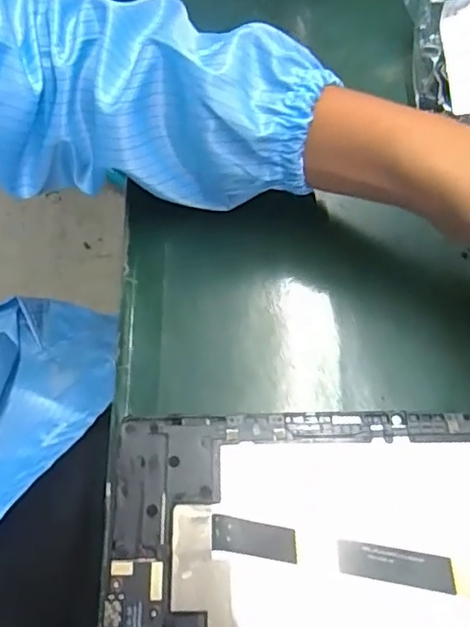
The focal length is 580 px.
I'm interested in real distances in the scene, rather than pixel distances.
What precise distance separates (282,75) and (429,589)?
21.7 cm

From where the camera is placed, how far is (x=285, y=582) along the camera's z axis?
9.38 inches

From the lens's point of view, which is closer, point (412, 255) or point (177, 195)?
point (177, 195)

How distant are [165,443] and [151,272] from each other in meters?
0.10

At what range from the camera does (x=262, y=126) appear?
0.25 m

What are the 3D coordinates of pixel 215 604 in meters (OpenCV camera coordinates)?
(-0.008, 0.111, 0.234)

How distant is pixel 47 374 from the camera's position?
429 mm

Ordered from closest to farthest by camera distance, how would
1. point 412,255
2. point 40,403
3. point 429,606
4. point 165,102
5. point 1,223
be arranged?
point 429,606 → point 165,102 → point 412,255 → point 40,403 → point 1,223

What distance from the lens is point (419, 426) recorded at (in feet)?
0.84

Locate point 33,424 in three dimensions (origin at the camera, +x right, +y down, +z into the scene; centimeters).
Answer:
(-13.2, 7.1, 38.6)

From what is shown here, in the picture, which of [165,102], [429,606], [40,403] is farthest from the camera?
[40,403]

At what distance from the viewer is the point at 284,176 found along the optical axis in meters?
0.27

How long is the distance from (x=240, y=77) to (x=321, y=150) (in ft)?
0.15

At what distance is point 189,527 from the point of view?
0.24m

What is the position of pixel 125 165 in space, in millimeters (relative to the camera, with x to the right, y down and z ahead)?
(-52, -71, 271)

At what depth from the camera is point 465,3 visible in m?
0.33

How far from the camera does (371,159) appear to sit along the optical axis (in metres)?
0.24

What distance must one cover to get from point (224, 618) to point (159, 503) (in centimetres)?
4.9

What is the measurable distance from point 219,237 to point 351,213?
0.09m

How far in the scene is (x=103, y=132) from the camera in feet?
0.86

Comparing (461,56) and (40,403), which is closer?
(461,56)

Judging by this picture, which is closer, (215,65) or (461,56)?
(215,65)
